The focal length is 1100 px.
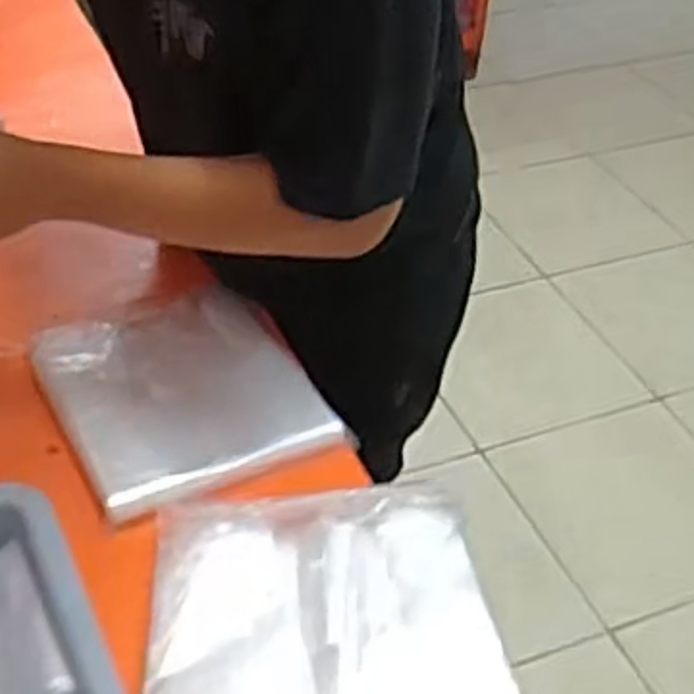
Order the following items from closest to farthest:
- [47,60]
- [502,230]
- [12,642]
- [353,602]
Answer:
[12,642] → [353,602] → [47,60] → [502,230]

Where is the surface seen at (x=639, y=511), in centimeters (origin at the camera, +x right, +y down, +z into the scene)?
(50.8, 28.6, 198.1)

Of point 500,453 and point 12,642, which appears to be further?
point 500,453

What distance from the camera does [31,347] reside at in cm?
99.3

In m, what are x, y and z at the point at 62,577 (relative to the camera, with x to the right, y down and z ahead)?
(-0.186, 0.150, 0.719)

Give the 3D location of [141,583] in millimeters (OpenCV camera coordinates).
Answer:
(-151, 174, 814)

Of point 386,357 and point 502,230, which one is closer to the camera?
point 386,357

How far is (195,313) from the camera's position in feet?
3.481

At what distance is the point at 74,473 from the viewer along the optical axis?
0.884 metres

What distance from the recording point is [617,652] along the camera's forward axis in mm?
1846

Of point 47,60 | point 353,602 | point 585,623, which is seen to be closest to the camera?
point 353,602

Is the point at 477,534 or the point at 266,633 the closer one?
the point at 266,633

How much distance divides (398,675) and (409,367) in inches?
15.69

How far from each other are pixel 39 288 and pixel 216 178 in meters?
0.474

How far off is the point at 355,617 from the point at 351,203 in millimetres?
289

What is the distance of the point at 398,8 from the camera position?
732 mm

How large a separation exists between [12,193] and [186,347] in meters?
0.289

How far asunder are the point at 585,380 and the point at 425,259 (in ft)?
4.224

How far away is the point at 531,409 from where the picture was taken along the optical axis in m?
2.206

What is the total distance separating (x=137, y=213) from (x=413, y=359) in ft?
1.295

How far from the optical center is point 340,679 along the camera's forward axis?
2.432 feet

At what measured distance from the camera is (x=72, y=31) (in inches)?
54.94

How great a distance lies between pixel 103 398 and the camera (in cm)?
93.5
